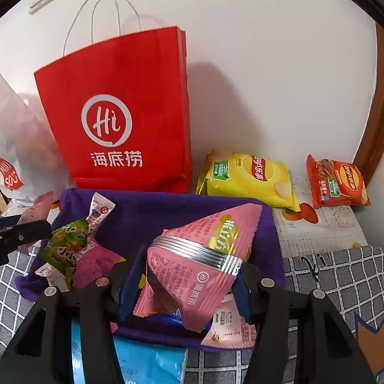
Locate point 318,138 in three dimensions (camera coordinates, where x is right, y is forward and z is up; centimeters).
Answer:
(29.6, 33.7, 12.9)

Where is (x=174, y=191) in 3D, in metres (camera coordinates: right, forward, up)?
(-0.028, 0.299, 0.002)

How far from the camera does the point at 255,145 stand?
0.37 metres

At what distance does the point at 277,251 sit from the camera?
211mm

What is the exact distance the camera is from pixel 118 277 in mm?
74

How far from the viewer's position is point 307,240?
0.826ft

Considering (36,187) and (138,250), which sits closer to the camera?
(138,250)

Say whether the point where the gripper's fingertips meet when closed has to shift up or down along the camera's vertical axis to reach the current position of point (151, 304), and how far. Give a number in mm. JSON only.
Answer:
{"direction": "down", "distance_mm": 34}

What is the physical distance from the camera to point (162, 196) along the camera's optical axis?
281mm

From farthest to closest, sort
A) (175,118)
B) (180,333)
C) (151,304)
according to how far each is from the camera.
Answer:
(175,118) > (180,333) > (151,304)

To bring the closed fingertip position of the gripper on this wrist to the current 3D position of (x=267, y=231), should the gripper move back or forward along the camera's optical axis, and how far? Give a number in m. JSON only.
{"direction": "forward", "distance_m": 0.108}

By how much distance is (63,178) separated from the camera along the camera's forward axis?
0.31 metres

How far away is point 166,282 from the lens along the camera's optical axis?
88 mm

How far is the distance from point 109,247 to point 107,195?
0.09 m

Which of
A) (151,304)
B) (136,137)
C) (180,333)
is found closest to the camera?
(151,304)

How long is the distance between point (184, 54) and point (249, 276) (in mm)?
242

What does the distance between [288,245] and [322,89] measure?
32.5 cm

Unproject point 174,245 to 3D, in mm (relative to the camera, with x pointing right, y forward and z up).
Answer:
(-9, 93, -28)

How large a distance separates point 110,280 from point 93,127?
237mm

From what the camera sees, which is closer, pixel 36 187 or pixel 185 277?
pixel 185 277

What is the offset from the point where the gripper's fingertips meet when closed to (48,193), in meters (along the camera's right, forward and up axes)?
(-0.148, 0.022, 0.044)

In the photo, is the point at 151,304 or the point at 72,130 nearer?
the point at 151,304

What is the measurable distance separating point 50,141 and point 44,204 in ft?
0.72

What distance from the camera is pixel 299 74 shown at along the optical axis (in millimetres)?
256

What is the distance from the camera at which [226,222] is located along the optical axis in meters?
0.09

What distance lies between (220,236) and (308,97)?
1.223 feet

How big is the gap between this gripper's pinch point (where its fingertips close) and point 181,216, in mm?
157
